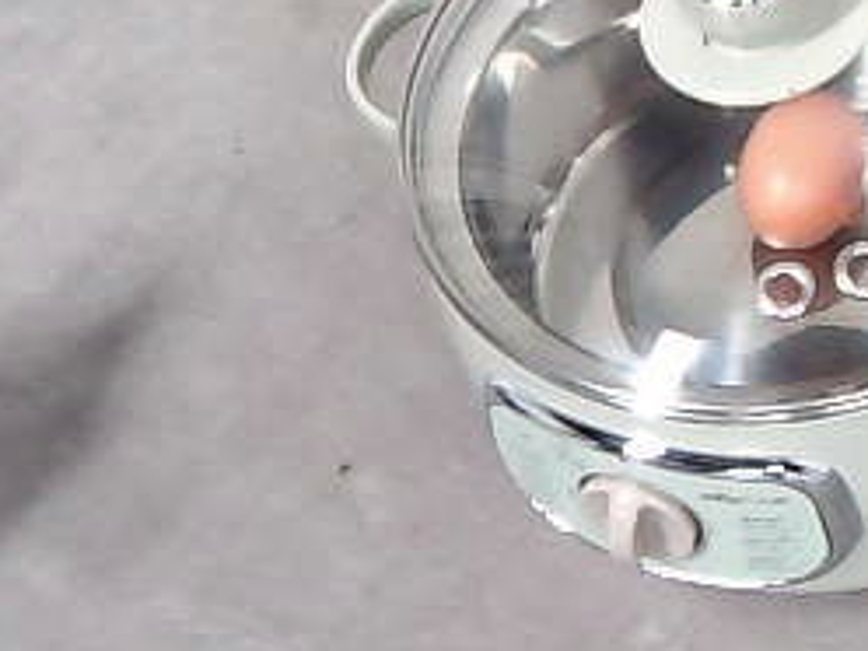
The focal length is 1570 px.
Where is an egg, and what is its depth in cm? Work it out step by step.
Pixel: (799, 169)
Edges: (736, 169), (866, 169)
Size in the image = 866 - 736 = 130 px
Physical size ≈ 4.3 cm
Distance from the camera = focal length * physical size / size in the image = 1570 * 4.3 / 130 = 51.9 cm
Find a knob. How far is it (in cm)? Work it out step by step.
Pixel: (638, 519)
Edges: (579, 500), (696, 547)
Size in the image = sqrt((696 - 579)^2 + (547 - 500)^2) = 126 px
Physical size ≈ 3.8 cm
Distance from the camera = focal length * physical size / size in the image = 1570 * 3.8 / 126 = 47.3 cm
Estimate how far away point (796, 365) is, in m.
0.560
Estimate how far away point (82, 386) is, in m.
0.665
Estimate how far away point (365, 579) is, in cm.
59.1
